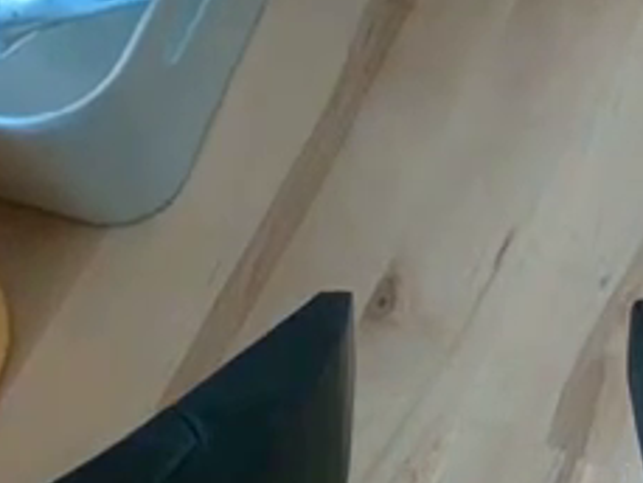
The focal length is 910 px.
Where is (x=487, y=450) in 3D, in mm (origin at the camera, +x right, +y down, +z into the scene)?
(48, 60, 264)

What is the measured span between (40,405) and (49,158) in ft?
0.259

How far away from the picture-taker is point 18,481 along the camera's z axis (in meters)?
0.277

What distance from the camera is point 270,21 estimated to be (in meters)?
0.335

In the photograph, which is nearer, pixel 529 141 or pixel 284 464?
pixel 284 464

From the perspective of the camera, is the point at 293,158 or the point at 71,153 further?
the point at 293,158

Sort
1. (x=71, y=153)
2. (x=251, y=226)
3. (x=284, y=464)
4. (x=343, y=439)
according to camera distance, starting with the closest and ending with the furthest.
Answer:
(x=284, y=464), (x=343, y=439), (x=71, y=153), (x=251, y=226)

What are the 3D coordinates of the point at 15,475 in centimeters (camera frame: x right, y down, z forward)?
(-8.8, 6.7, 27.8)

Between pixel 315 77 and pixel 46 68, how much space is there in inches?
3.74

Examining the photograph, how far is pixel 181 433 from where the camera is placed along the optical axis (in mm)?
74

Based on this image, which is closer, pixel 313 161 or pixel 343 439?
pixel 343 439

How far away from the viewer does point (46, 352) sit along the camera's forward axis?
0.292m

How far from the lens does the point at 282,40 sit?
331mm

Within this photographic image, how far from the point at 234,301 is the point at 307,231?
0.106ft

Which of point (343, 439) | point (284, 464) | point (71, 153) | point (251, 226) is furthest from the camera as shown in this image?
point (251, 226)

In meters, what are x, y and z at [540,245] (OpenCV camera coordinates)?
(0.070, 0.001, 0.287)

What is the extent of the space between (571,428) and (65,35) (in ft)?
0.722

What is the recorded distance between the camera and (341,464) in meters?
0.099

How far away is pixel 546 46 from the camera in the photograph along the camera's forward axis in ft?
1.037

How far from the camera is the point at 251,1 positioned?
1.055 ft

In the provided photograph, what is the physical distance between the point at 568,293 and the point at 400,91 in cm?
9.2

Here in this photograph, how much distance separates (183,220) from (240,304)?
0.119 feet

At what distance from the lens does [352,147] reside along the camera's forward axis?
309 millimetres
